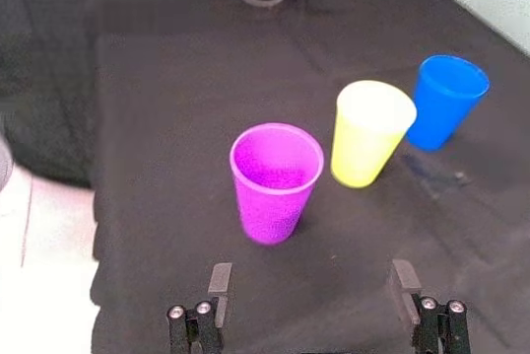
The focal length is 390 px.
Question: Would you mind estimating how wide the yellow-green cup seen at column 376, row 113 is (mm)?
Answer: 56 millimeters

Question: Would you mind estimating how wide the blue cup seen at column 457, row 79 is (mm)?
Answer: 56 millimeters

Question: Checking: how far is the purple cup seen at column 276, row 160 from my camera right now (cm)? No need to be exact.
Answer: 31 centimeters

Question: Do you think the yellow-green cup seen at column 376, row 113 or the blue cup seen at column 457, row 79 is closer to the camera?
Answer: the yellow-green cup

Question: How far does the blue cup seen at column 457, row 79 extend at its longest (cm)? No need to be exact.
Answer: 10 centimeters

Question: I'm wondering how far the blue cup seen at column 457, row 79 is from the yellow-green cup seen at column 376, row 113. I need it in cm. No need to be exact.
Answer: 13 centimeters

